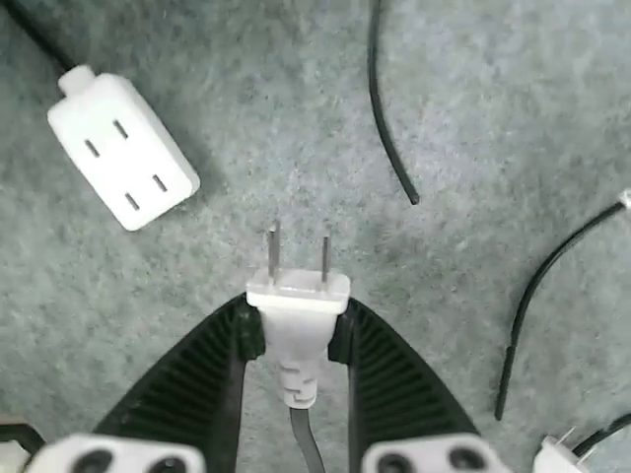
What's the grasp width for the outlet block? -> Roughly 33 mm.
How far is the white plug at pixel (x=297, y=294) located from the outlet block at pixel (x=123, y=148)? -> 87 mm or so.
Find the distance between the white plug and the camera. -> Depth: 122 mm.
